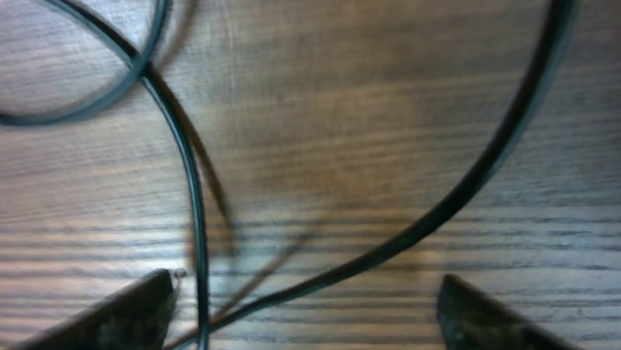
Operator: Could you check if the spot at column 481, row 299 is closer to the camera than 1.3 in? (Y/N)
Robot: N
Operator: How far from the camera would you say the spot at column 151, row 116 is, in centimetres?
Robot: Looks like 8.8 cm.
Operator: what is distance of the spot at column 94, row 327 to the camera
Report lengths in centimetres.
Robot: Close to 6.1 cm.
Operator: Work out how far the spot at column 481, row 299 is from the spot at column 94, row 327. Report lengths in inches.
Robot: Best guess: 3.3 in.
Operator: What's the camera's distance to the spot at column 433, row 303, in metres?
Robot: 0.109 m or so.
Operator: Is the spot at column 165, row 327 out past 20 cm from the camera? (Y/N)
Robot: N
